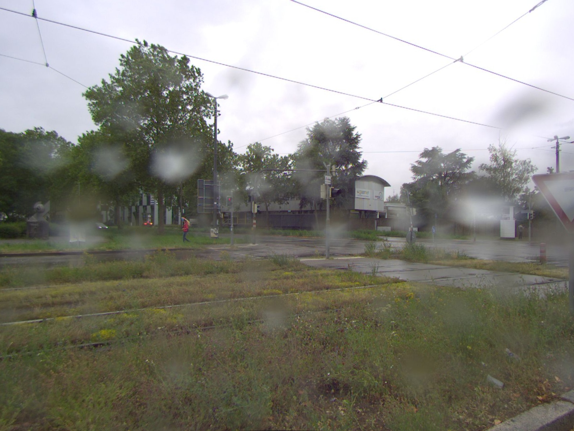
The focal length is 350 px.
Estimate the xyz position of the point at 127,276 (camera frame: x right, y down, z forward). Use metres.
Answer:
(-3.97, 1.46, 8.77)

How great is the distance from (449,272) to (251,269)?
5812 mm

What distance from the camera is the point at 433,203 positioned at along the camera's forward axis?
51.4 meters

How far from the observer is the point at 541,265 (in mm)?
12286

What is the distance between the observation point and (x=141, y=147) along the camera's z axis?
32.2 meters

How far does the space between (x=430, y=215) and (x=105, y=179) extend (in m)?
41.3

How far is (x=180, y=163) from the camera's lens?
31.7m

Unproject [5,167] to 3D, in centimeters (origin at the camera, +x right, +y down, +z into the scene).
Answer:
(-3353, -546, 4190)

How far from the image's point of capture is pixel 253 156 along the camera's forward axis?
61.8 meters

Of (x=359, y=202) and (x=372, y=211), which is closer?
(x=359, y=202)

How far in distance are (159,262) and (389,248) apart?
1005 centimetres

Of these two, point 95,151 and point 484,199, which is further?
point 95,151

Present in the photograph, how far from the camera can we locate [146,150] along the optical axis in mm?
32296

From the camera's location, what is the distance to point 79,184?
38.2 meters

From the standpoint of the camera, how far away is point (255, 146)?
2232 inches

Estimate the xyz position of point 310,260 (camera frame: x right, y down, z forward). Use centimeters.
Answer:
(84, 154, 1248)

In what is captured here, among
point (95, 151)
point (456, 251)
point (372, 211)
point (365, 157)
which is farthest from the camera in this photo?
point (372, 211)

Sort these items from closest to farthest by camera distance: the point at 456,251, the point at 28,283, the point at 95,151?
the point at 28,283 → the point at 456,251 → the point at 95,151

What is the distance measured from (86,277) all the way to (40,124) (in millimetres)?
71868

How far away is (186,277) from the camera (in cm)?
843

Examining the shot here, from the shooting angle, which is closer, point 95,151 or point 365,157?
point 95,151

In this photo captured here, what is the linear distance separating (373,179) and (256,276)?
5653 cm

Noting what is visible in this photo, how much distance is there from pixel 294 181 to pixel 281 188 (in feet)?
19.2
